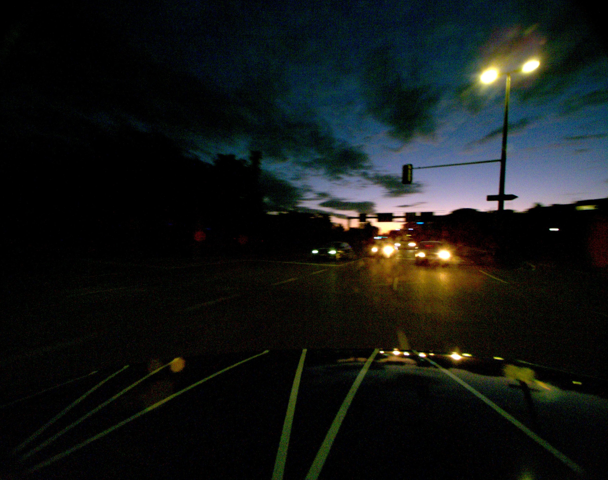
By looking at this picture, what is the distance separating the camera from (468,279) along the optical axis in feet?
29.9

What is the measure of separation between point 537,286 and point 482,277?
1862 millimetres

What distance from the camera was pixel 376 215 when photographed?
53411 mm

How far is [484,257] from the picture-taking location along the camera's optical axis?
1703 centimetres

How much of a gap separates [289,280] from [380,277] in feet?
13.3

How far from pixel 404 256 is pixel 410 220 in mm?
33395

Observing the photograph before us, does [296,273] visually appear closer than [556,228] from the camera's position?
Yes

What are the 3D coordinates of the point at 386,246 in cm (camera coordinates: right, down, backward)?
(738, 38, -1945)

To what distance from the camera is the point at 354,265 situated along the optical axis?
14.1 meters

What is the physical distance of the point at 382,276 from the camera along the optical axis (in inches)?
388

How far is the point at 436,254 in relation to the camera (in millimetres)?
12792

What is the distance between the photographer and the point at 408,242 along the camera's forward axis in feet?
110

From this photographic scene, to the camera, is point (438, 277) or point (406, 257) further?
point (406, 257)

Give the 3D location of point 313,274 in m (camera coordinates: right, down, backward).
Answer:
(0.38, 1.56, -10.29)

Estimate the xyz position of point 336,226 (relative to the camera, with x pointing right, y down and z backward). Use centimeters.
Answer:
(715, -371, -4908)

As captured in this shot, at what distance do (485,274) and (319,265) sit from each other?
8653mm

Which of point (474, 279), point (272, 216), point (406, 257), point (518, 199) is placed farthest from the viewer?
point (272, 216)

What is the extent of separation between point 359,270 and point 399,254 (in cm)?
1491

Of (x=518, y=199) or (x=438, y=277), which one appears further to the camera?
(x=518, y=199)

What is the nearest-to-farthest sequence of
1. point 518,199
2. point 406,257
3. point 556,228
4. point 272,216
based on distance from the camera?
point 518,199 < point 406,257 < point 272,216 < point 556,228

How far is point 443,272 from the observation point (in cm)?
1110

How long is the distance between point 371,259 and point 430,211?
38923mm

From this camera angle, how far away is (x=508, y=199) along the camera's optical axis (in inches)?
486
